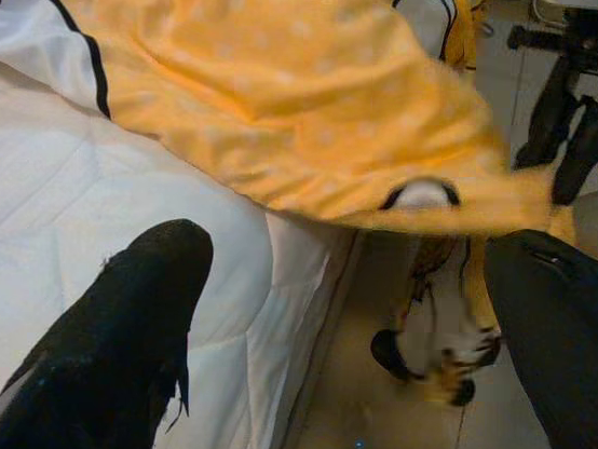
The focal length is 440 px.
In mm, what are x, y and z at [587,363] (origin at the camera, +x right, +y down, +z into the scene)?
(45, 21, 68)

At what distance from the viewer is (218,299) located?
0.26 meters

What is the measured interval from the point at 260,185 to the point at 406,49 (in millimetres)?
125

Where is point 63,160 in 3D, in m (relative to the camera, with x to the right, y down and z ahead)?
(-0.141, -0.038, 0.265)

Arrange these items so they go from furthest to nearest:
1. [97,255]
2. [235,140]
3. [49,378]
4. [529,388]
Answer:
[235,140], [97,255], [529,388], [49,378]

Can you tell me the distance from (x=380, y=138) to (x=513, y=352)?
212 millimetres

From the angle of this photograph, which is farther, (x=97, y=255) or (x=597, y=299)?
(x=97, y=255)

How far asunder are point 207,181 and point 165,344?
20.5 centimetres

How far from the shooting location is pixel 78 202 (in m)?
0.25

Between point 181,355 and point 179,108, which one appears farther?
point 179,108

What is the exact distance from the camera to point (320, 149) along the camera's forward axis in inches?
11.36

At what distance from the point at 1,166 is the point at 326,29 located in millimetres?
210

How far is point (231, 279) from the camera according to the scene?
0.868ft

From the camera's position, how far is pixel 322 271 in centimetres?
34.9

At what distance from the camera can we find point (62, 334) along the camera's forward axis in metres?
0.06

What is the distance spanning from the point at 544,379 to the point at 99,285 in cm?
7.7

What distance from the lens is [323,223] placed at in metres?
0.33

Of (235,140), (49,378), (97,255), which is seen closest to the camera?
(49,378)

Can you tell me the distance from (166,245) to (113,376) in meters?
0.03

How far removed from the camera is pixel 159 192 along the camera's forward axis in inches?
10.36

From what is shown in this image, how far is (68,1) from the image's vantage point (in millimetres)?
269

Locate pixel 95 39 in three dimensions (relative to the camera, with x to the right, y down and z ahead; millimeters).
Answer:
(-125, -114, 270)
